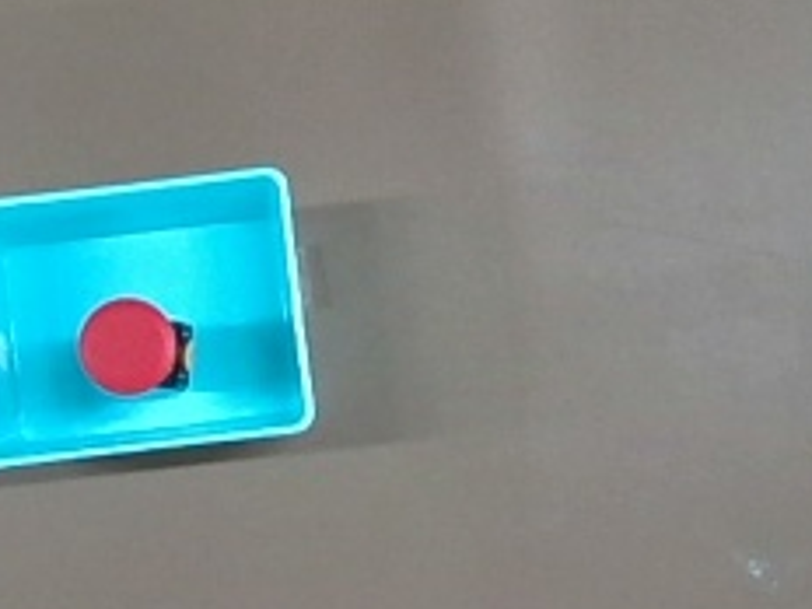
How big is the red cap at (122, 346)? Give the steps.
True span ≈ 4.0 cm
Opposite edges: (78, 346), (180, 346)
Apparent span = 180 - 78 = 102 px
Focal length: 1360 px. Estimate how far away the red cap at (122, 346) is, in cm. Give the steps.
Distance = focal length × true span / apparent span = 1360 × 4.0 / 102 = 53.3 cm
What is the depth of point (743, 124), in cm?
62.3
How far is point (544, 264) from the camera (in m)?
0.62
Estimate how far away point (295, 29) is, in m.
0.62
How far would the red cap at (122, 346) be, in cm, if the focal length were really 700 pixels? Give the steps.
Distance = focal length × true span / apparent span = 700 × 4.0 / 102 = 27.5 cm
